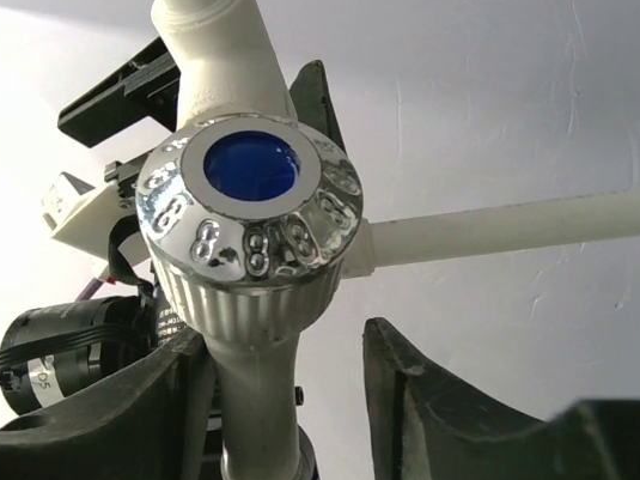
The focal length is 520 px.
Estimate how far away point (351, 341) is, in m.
0.587
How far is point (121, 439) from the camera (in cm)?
7.5
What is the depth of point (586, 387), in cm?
53.5
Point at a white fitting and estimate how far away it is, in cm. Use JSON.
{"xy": [206, 12], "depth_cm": 15.8}
